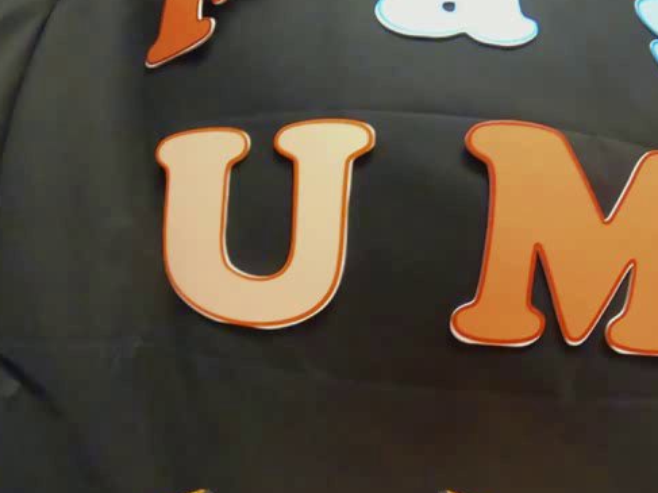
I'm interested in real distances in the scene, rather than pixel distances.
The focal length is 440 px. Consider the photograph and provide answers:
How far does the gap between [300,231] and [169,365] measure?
303 millimetres

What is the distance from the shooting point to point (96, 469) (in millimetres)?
538

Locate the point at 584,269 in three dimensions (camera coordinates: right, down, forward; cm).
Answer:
(32.7, 2.1, 48.7)

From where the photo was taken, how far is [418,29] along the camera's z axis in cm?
58.0

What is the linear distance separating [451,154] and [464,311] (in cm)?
23.3

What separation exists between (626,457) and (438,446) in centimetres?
31.3

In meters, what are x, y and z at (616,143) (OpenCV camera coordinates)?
(0.394, -0.181, 0.492)

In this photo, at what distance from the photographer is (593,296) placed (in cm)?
48.2

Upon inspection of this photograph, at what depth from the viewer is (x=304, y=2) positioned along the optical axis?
2.062ft

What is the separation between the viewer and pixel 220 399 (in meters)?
0.58

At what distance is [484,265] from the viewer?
0.52 m

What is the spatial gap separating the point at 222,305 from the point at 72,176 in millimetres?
368

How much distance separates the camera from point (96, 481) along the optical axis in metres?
0.53

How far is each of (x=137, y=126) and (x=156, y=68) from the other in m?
0.13

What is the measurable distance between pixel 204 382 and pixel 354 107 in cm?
50.4

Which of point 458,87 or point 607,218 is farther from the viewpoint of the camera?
point 458,87

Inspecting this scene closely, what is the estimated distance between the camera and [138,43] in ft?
2.27

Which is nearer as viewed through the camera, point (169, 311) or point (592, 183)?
point (592, 183)

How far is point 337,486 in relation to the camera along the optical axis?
1.806ft

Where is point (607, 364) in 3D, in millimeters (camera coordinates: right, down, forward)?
(380, 164, 479)

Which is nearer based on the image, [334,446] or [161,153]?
[334,446]
